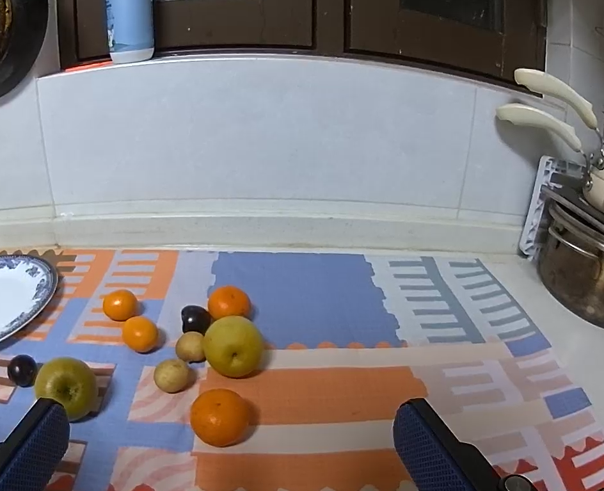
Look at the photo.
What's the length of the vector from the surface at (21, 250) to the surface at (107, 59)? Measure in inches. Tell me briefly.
Straight-line distance, the surface at (21, 250) to the surface at (107, 59): 12.0 in.
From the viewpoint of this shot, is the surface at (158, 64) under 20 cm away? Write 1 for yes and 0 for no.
0
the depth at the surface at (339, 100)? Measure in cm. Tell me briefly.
Measured from the camera, the surface at (339, 100) is 47.1 cm away.
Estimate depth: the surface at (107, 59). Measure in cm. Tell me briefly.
The surface at (107, 59) appears at a camera distance of 46.4 cm.
